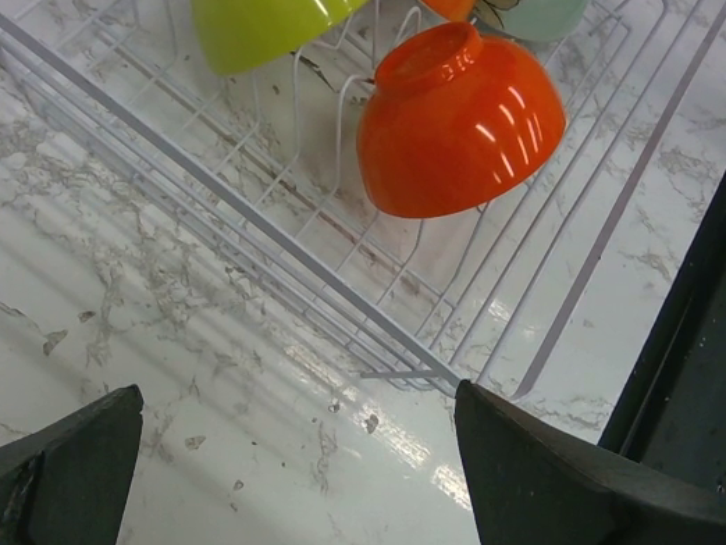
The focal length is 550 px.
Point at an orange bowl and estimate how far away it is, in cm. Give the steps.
Position in the image: (463, 118)
Endpoints: (358, 155), (549, 79)
Size in pixels = √((549 − 358)² + (155 − 79)²) = 206 px
Physical size ≈ 9.9 cm
Depth = focal length × physical size / size in pixels = 550 × 9.9 / 206 = 26.4 cm
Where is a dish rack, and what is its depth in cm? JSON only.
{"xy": [429, 303], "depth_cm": 35.3}
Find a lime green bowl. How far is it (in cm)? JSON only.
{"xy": [246, 29], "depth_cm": 25.7}
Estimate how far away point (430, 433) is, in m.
0.33
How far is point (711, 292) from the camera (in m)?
0.42
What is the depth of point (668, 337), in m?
0.41
